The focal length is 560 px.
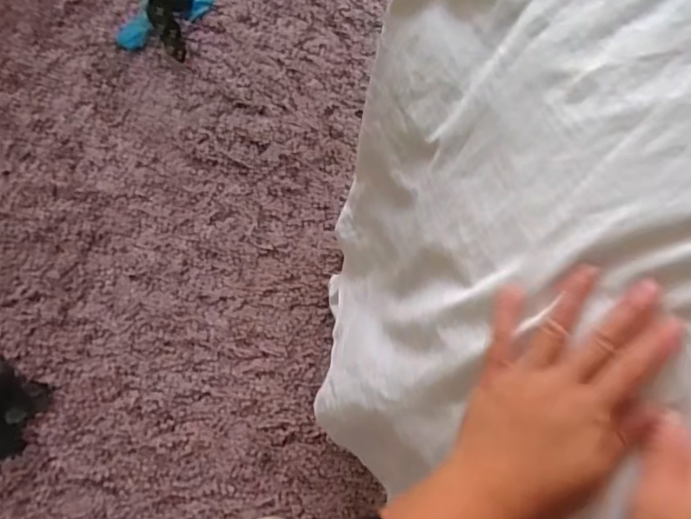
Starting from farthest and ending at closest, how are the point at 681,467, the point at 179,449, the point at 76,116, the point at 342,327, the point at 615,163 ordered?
the point at 76,116 → the point at 179,449 → the point at 342,327 → the point at 615,163 → the point at 681,467

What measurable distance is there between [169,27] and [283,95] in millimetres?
202

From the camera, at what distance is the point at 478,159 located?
0.416 meters

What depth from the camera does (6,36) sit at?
2.954 feet

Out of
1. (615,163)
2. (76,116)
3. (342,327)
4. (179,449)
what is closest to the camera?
(615,163)

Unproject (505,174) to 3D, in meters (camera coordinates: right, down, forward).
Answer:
(0.112, -0.059, 0.386)

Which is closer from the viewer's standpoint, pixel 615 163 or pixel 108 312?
pixel 615 163

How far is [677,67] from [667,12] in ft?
0.121

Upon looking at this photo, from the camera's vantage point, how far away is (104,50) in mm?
895

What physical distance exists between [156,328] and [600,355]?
0.666 metres

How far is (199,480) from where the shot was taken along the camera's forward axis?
0.788 metres

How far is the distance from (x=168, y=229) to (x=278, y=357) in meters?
0.254

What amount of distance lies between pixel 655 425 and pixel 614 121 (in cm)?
17.9

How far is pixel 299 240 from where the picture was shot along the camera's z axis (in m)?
0.842

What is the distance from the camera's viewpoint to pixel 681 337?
0.997 feet

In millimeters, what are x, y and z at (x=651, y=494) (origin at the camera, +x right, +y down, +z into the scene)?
(158, 121, 278)

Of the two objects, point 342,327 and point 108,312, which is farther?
point 108,312

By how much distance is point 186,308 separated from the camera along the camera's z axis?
0.826 metres

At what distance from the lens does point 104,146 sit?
2.870ft

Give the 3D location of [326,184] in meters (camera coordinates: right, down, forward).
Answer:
(-0.029, -0.114, 0.855)

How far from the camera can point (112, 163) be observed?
86.9 centimetres

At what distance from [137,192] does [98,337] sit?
223mm

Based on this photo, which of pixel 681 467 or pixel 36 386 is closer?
pixel 681 467
